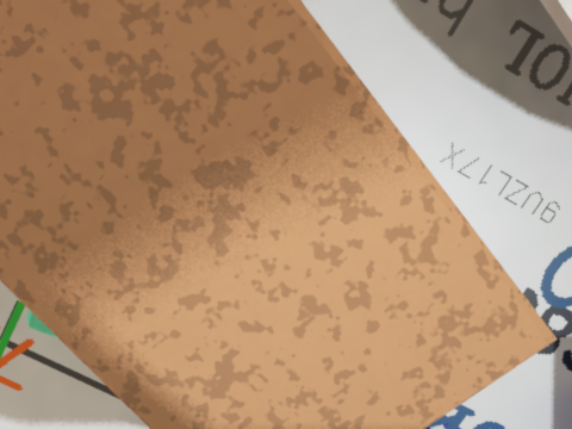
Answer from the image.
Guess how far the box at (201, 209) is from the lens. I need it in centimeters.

That's 4 cm.

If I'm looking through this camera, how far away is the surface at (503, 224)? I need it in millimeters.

About 107 mm from the camera.

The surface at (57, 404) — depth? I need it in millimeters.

It's 115 mm away.

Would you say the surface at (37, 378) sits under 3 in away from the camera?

No.

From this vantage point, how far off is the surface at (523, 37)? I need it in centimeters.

Roughly 10 cm from the viewpoint.

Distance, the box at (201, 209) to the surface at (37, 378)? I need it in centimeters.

I get 9 cm.

